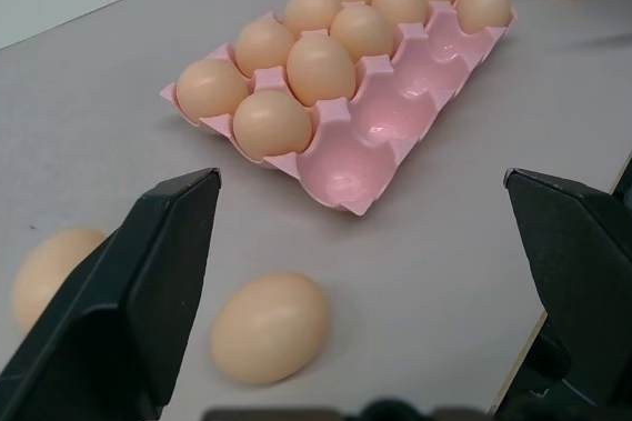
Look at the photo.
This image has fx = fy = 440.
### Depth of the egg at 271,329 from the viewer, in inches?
6.3 inches

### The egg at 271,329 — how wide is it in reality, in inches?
2.0 inches

